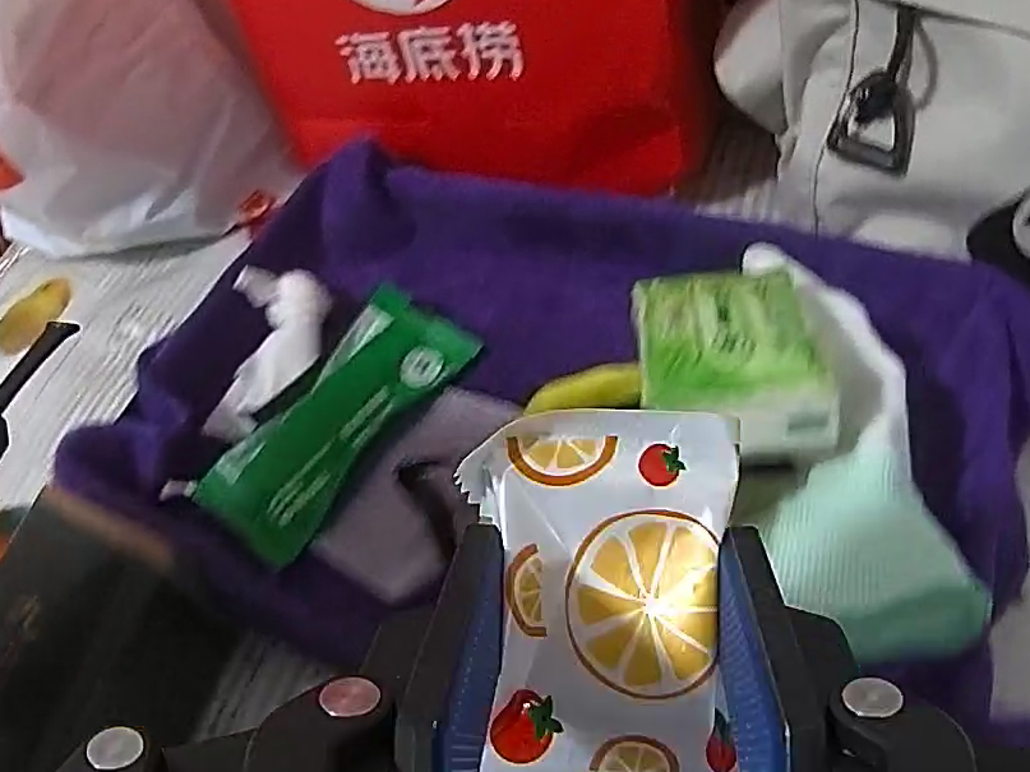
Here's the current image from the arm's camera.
Which way should a virtual pan shift the view, left or right, so that the green tissue pack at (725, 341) drifts toward the edge?
(A) left
(B) right
(A)

If a printed copy of the photo were rotated by 180 degrees once, where would the green tissue pack be, left or right?
(A) right
(B) left
(B)

If the green tissue pack gets picked up only if it is not farther from the camera than the fruit-printed white sachet at (605, 503), does the green tissue pack get picked up?
(A) yes
(B) no
(B)

If the items were listed from top to bottom as they appear in the image, would the fruit-printed white sachet at (605, 503) come after the green tissue pack?
(A) no
(B) yes
(B)

